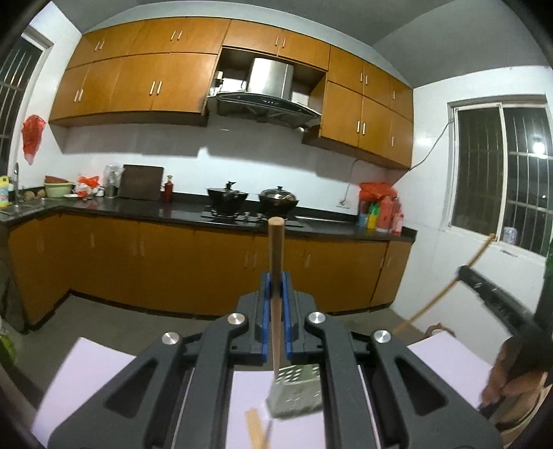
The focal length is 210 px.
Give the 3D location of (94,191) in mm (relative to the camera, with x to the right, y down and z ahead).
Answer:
(-1665, -315, 1398)

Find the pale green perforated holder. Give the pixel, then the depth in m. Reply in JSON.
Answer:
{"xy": [297, 392], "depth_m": 0.267}

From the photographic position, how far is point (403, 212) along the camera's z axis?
6.615 feet

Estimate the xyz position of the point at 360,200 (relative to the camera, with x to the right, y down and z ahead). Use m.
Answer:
(0.915, -0.270, 2.160)

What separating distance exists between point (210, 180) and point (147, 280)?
3.301ft

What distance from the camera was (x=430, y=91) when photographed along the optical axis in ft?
4.889

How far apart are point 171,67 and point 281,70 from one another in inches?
35.52

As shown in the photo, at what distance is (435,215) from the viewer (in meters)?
1.599

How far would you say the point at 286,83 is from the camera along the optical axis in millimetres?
1473

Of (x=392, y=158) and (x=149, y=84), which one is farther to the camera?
(x=392, y=158)

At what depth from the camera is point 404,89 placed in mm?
1699

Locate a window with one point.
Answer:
[501, 193]

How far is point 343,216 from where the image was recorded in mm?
2192

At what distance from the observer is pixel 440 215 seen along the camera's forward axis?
5.055 ft

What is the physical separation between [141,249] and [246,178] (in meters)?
1.091

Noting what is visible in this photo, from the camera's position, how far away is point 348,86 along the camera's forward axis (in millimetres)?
1542

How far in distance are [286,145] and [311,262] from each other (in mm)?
1101

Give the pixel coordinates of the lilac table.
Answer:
(86, 373)

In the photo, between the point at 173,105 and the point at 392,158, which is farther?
the point at 392,158

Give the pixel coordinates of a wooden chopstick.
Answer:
(276, 262)

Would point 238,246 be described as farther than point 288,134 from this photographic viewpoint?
No
